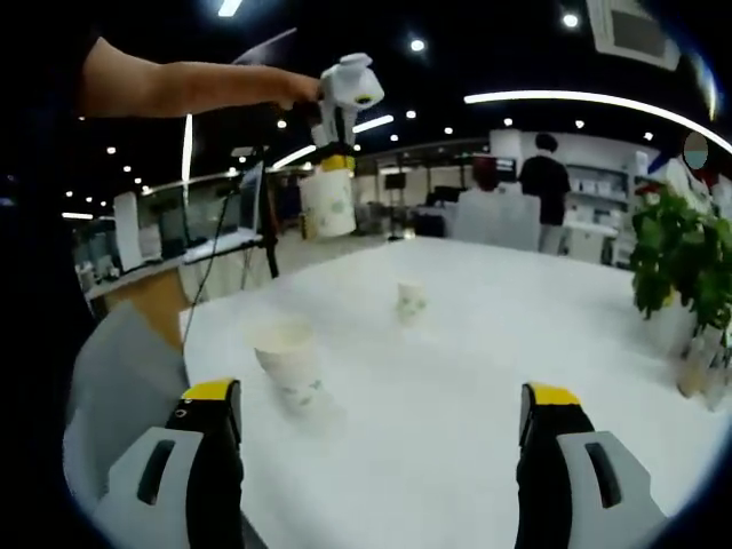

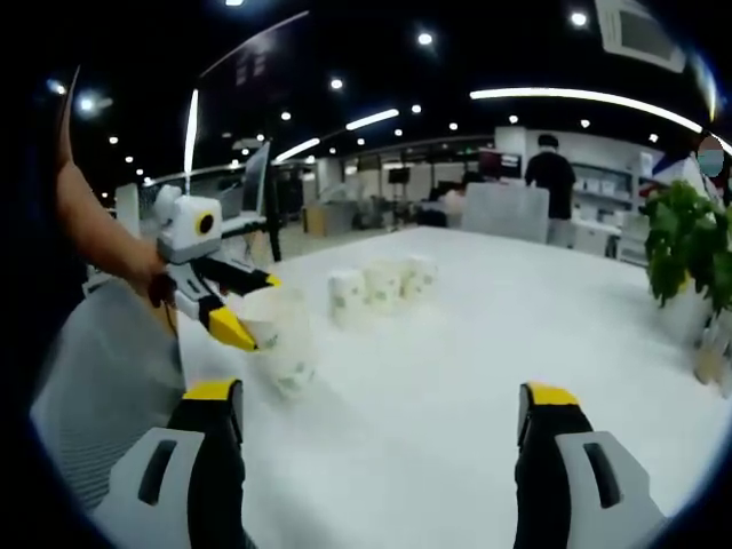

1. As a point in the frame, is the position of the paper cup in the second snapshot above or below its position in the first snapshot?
Below
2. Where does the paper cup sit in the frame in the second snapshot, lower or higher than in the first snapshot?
Lower
